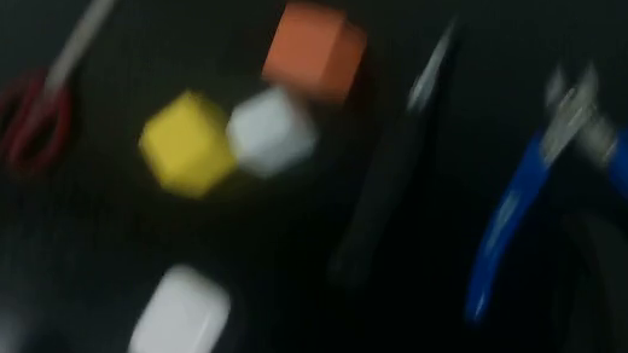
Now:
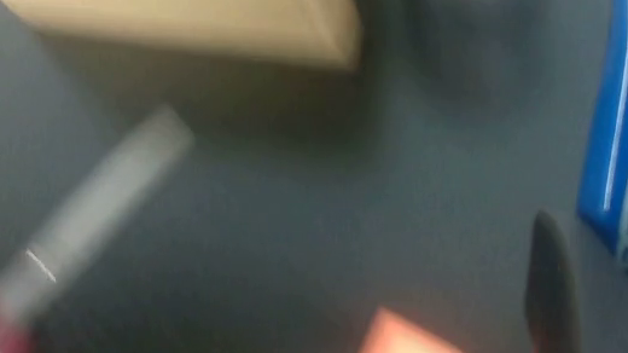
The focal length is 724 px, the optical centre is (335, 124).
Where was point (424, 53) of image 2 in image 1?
out of view
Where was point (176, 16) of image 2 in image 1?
out of view
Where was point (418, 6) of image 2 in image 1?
out of view
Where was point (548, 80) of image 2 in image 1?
out of view
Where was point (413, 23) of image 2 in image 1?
out of view
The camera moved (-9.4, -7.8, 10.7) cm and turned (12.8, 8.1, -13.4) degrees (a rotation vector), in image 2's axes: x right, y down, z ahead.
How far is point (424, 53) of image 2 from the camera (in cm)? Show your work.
Match in image 1: out of view, so can't triangulate
Depth ~ 37.7 cm
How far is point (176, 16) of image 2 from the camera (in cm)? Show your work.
Match in image 1: out of view, so can't triangulate
Depth ~ 37.2 cm
